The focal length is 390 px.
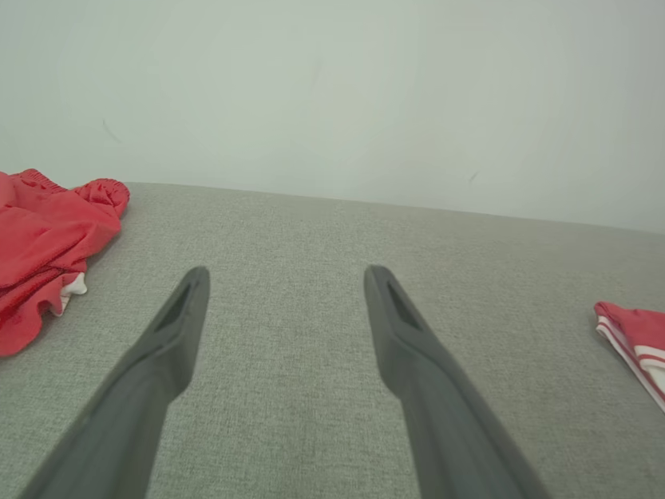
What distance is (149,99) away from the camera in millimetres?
553

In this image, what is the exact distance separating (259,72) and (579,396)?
20.77 inches

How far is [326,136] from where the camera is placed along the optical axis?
0.60 metres

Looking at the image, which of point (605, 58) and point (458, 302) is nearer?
point (458, 302)

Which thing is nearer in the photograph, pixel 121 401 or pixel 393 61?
pixel 121 401

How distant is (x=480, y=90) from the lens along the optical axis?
1.911ft

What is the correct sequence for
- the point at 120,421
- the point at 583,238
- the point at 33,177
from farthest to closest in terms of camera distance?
1. the point at 583,238
2. the point at 33,177
3. the point at 120,421

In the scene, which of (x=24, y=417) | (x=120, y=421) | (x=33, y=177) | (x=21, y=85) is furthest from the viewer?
(x=21, y=85)

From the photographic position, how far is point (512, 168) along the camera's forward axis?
638 millimetres

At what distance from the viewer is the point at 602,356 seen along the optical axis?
0.27m

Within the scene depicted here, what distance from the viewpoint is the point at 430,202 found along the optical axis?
654 mm

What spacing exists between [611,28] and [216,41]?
1.757 feet

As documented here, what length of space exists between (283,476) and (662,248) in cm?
48.9

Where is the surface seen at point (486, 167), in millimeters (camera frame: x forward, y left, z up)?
(634, -238, 128)

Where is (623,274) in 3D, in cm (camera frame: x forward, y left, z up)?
(37.6, -26.6, -2.3)

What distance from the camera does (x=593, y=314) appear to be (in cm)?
30.7

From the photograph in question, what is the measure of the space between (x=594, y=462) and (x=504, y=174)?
0.51m

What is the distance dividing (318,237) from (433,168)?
0.34m

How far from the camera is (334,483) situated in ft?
0.57

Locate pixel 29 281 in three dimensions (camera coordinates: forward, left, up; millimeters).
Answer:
(234, 207, -21)

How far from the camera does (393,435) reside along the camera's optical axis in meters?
0.20

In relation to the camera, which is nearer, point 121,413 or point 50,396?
point 121,413

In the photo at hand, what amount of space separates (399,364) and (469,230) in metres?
0.36
